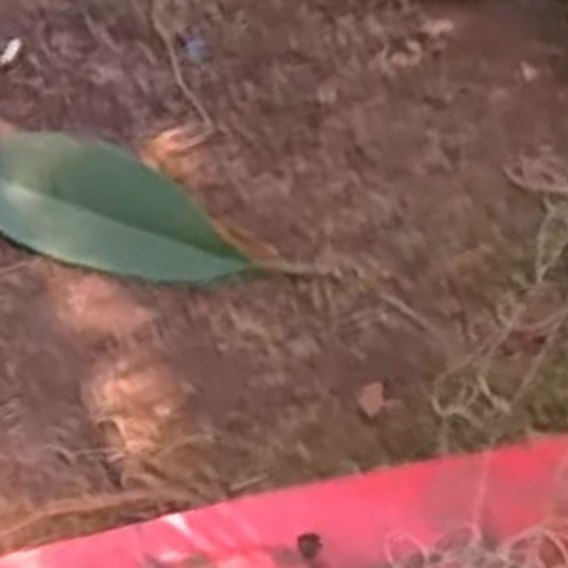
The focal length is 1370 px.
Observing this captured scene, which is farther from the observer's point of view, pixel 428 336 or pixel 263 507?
pixel 428 336

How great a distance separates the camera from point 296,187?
1.200 m

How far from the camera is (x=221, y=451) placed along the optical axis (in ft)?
3.181

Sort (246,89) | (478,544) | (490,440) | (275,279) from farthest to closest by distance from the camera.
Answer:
1. (246,89)
2. (275,279)
3. (490,440)
4. (478,544)

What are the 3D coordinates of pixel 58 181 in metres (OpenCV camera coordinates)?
(-0.193, -0.088, 1.175)

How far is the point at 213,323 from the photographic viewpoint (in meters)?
1.071

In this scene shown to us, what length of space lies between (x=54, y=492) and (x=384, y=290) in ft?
1.066

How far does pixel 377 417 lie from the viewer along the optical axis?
992mm

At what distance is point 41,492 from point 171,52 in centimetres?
56.5

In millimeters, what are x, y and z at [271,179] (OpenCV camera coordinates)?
(-12, -90, 1213)

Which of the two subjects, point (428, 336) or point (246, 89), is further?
point (246, 89)

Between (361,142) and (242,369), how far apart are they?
31.1 centimetres

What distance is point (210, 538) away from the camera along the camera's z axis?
897 mm

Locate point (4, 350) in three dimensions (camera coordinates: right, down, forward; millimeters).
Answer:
(-216, 50, 1047)

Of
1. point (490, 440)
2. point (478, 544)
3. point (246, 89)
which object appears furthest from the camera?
point (246, 89)

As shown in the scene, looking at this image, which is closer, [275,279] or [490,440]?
[490,440]

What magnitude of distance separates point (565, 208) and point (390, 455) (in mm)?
309

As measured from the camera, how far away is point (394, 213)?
117.4cm

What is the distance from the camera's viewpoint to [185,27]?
54.80 inches

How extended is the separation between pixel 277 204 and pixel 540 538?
416 millimetres

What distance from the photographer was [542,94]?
4.238 ft

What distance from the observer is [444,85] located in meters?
1.320

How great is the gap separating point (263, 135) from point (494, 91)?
0.217 metres
